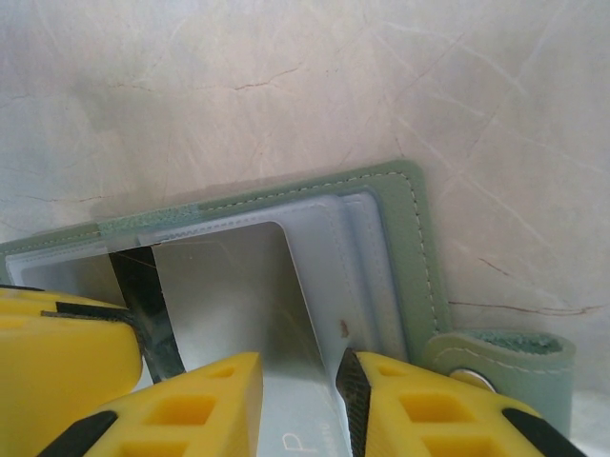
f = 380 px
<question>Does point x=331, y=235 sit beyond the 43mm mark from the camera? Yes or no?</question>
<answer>Yes.</answer>
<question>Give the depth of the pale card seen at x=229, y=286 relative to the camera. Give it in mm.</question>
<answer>104</answer>
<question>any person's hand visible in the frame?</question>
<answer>No, there's no hand in view.</answer>
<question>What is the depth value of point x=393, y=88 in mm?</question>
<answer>77</answer>
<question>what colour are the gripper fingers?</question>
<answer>They're yellow, with black parts.</answer>
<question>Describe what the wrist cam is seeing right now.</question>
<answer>A stitched green card holder with clear plastic sleeves lies on a pale, veined, marble-like surface, with a pale card with a black stripe in it. A strap with a metal snap is at the lower right. The yellow gripper fingers come in from the bottom and left edges.</answer>
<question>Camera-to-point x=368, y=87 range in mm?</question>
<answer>79</answer>
